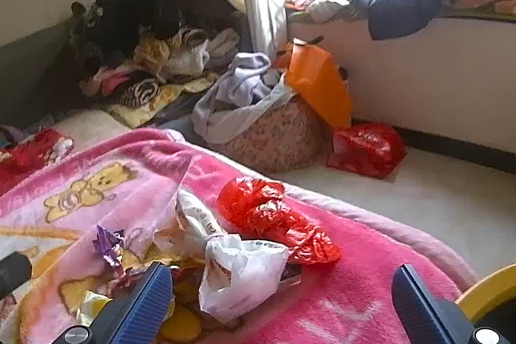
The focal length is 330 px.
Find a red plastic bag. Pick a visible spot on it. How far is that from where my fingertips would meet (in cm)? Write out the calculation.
Where the fingertips would meet: pixel (285, 272), depth ≈ 12.9 cm
Red plastic bag: pixel (369, 147), depth ≈ 143.1 cm
Forward = object depth - fingertip depth = 143.1 - 12.9 = 130.2 cm
Right of the fingertips ≈ 38.4 cm
Down from the fingertips ≈ -18.6 cm
Distance = √(forward² + right² + down²) = √(130.2² + 38.4² + (-18.6)²) = 137.0 cm
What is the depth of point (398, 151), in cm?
149.5
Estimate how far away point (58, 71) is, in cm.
172.4
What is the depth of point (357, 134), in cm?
152.2
